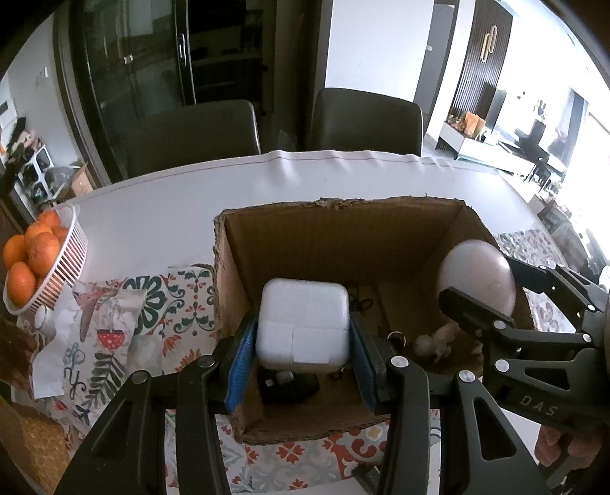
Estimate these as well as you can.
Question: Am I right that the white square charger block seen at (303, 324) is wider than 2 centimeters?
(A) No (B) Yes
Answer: B

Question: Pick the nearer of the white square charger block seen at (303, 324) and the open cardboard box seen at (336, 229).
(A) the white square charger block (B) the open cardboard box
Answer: A

